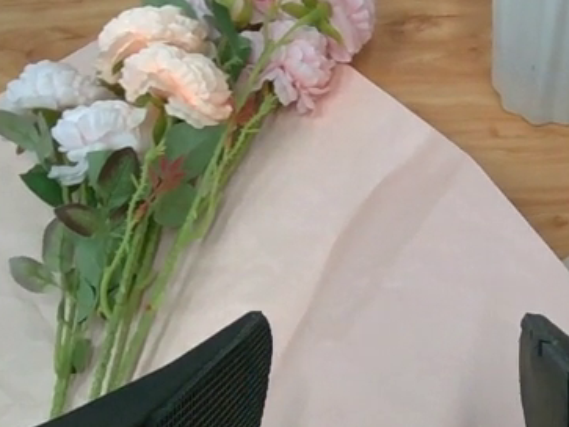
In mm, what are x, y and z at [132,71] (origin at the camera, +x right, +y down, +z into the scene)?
(-93, -90, 460)

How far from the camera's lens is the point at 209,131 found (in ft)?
1.507

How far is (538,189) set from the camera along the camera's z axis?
0.423m

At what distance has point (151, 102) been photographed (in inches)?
18.31

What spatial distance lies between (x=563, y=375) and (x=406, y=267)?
0.324 m

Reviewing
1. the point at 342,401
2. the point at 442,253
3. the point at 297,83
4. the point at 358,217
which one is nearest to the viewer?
the point at 342,401

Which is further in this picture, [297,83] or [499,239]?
[297,83]

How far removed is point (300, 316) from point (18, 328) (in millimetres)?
187

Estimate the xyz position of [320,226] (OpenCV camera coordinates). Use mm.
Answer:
(26, 9, 452)

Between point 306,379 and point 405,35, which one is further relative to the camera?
point 405,35

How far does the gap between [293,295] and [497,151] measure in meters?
0.169

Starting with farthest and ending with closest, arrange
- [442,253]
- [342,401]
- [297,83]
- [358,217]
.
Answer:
1. [297,83]
2. [358,217]
3. [442,253]
4. [342,401]

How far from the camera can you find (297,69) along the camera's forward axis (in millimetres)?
479

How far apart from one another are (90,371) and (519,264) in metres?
0.274

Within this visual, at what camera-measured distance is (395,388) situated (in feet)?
1.233

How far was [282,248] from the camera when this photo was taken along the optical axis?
449mm

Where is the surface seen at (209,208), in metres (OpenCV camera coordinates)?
(-0.047, -0.003, 0.464)

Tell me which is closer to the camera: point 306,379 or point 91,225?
point 306,379

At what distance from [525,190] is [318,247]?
14.1 cm

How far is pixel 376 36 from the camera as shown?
52.8 centimetres

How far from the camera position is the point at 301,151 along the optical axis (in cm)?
48.9

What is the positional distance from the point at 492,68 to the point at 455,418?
0.240 metres

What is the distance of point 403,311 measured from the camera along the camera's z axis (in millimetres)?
401
